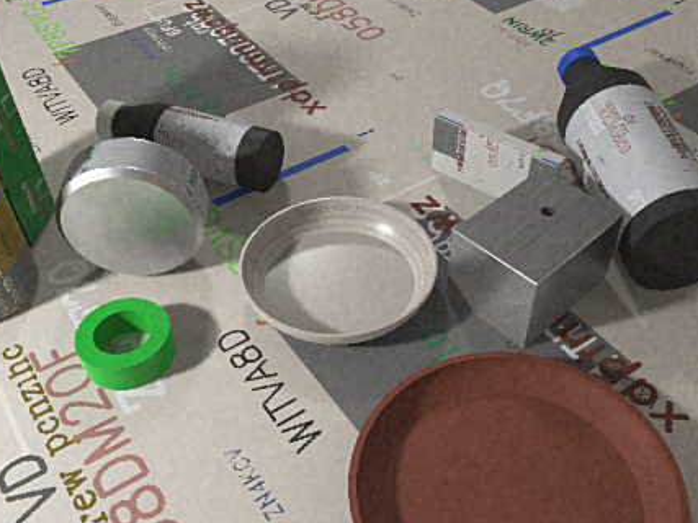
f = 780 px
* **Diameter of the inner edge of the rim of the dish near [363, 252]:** 0.115 meters
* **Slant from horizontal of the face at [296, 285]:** 0 degrees
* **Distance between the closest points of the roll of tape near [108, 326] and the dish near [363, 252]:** 0.045 meters
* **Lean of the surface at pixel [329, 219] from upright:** 39 degrees
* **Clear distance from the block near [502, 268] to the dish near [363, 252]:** 0.007 meters
